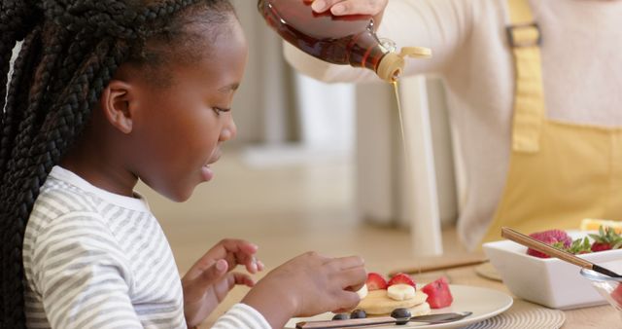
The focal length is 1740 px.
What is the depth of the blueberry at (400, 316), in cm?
185.7
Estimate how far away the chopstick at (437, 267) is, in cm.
217.7
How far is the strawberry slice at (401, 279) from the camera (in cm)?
194.1
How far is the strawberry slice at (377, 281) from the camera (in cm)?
195.2
